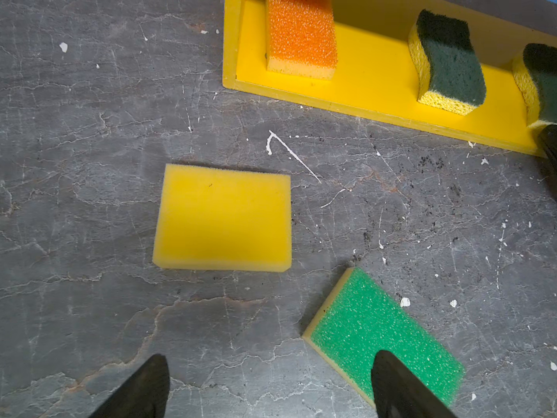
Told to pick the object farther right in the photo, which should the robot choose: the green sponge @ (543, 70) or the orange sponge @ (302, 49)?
the green sponge

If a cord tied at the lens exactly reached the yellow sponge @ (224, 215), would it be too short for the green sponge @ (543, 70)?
yes

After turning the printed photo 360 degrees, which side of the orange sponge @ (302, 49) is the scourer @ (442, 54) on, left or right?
right

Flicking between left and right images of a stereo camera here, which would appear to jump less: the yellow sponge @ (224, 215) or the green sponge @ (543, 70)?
the green sponge

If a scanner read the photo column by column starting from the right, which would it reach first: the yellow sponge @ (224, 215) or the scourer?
the scourer

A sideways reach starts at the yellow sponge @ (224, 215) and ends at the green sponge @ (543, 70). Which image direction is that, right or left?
right

